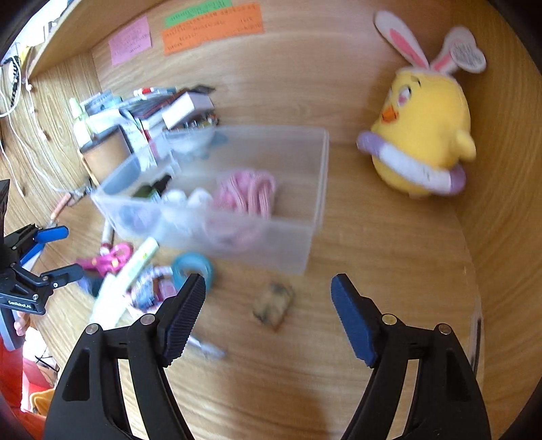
The spot at (126, 255) appears at a camera distance of 21.5 centimetres.
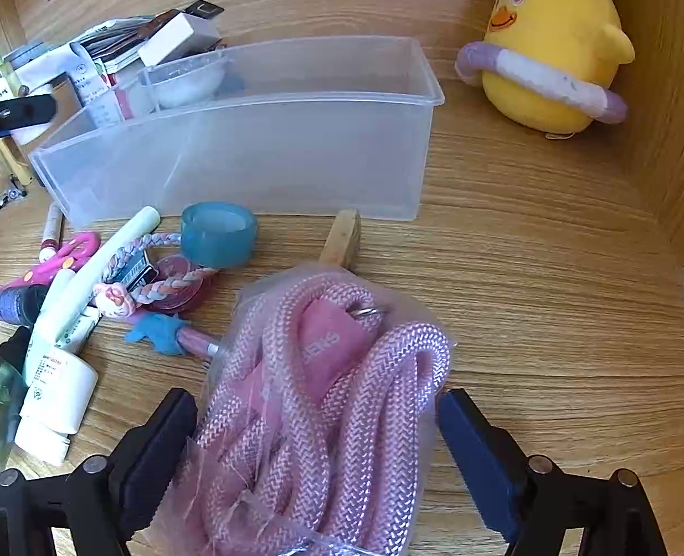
The spot at (187, 138) appears at a camera distance of 15.1 centimetres.
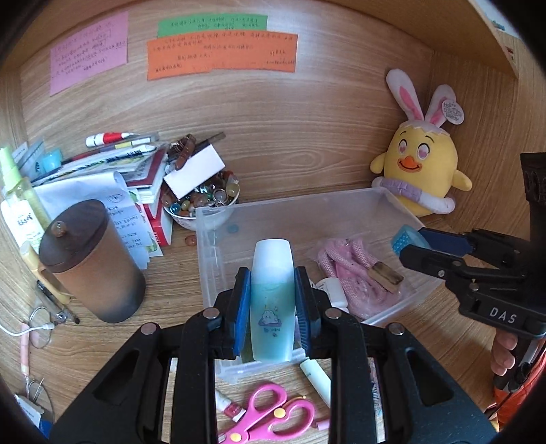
The spot at (191, 314) appears at a camera distance of 19.8 centimetres.
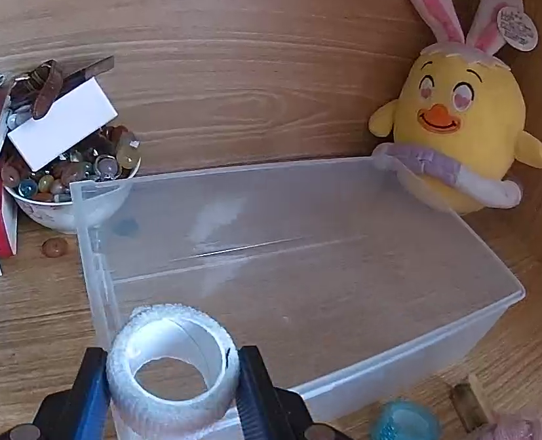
The spot at (25, 336) appears at a camera distance of 21.0 centimetres.
